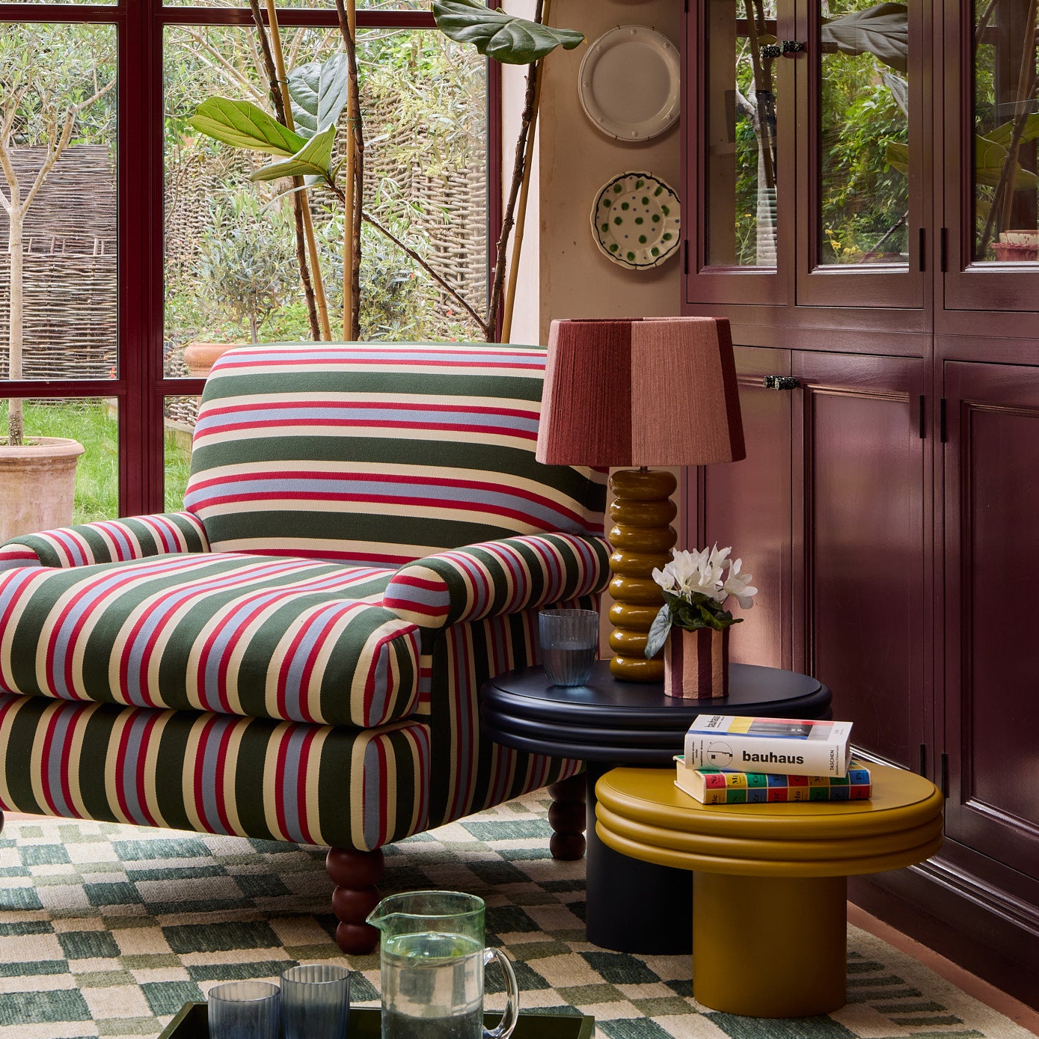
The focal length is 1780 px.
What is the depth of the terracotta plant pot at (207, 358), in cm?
416.4
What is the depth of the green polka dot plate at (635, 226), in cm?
393.2
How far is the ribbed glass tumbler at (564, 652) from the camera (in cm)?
268.2
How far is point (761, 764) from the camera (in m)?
2.334
